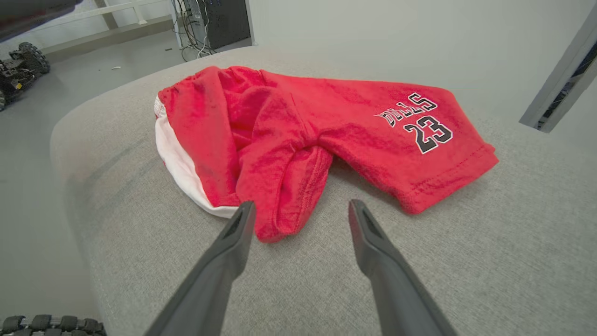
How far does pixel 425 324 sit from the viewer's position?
0.176ft

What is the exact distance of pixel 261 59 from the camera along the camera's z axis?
1.658 feet

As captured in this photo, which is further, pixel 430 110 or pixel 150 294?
pixel 430 110

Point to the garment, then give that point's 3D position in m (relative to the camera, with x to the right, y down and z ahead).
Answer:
[326,122], at (0.024, -0.036, 0.187)

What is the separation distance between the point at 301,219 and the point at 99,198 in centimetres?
21.7

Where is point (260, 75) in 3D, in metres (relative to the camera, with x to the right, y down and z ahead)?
(-0.041, -0.104, 0.261)

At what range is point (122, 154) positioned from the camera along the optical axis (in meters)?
0.270

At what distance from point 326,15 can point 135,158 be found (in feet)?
2.260

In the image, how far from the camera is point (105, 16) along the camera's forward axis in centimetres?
153.1

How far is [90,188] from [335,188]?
260 mm

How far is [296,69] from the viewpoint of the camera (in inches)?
17.88

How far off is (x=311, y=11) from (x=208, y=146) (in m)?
0.723

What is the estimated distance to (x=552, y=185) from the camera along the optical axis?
21.0 cm

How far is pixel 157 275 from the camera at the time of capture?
170mm

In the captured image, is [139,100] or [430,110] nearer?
[430,110]

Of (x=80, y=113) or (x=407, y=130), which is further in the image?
(x=80, y=113)

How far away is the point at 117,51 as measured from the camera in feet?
4.945

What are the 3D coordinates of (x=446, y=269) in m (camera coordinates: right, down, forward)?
(0.102, 0.070, 0.153)
